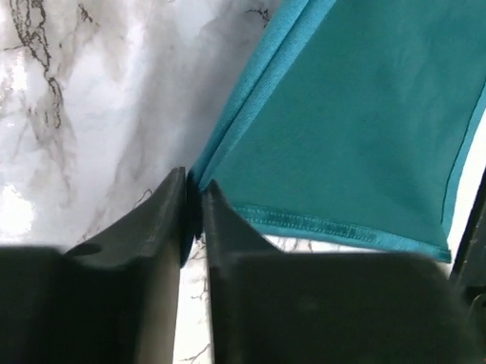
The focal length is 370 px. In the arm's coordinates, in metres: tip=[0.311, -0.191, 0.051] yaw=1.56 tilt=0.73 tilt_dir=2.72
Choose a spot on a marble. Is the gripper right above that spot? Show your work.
Marble: pixel (80, 39)
Where the gripper would land: (193, 186)
Offset right in the picture ≈ -0.038 m
Offset up in the picture ≈ 0.058 m
Picture right, in the arm's axes = (cos(yaw), sin(yaw)) = (cos(1.56), sin(1.56)) = (0.011, 1.000)
Picture up, in the arm's axes = (-sin(yaw), cos(yaw)) = (-1.000, 0.011)
Move = offset right × picture right + offset up × picture up = -0.038 × (0.011, 1.000) + 0.058 × (-1.000, 0.011) = (-0.058, -0.037) m
Goal = tip + move = (0.311, -0.191) + (-0.058, -0.037) = (0.253, -0.228) m
Length of the move = √((-0.058)² + (-0.037)²) = 0.069 m
Lined up (within 0.02 m)? 0.069 ≥ 0.02, so no
